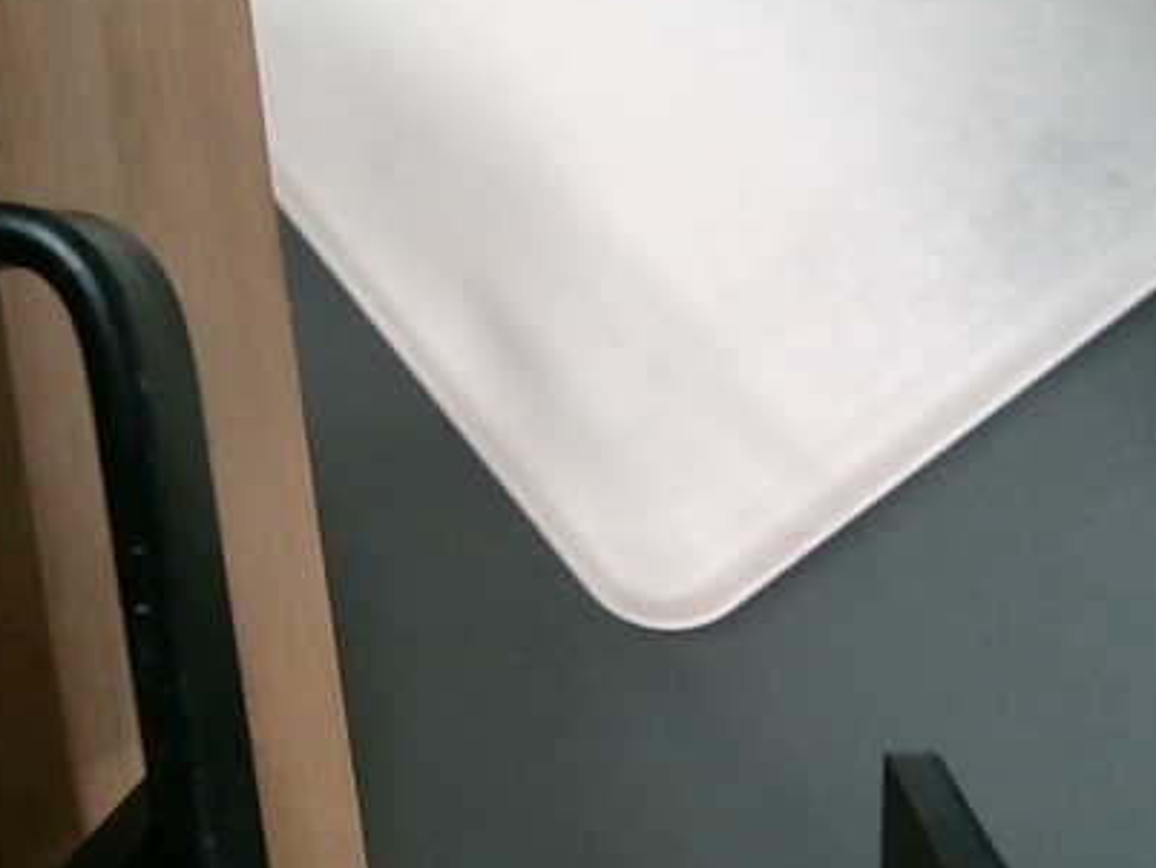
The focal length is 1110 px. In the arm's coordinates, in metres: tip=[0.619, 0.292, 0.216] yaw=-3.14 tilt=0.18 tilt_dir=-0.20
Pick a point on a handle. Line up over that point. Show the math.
Handle: at (173, 570)
Where the gripper would land: (709, 485)
Error right in the picture ≈ -0.030 m
Error up in the picture ≈ 0.038 m, ignoring height (the point only appears below the landing spot because of the viewpoint)
Picture right, in the arm's axes = (cos(yaw), sin(yaw)) = (cos(-3.14), sin(-3.14)) = (-1.000, -0.002)
Picture up, in the arm's axes = (-sin(yaw), cos(yaw)) = (0.002, -1.000)
Move = error right × picture right + error up × picture up = -0.030 × (-1.000, -0.002) + 0.038 × (0.002, -1.000) = (0.030, -0.038) m
New position = tip + move = (0.619, 0.292) + (0.030, -0.038) = (0.649, 0.254) m
Length of the move = √(0.030² + (-0.038)²) = 0.048 m
Lined up before the move (within 0.02 m)? 0.048 ≥ 0.02, so no
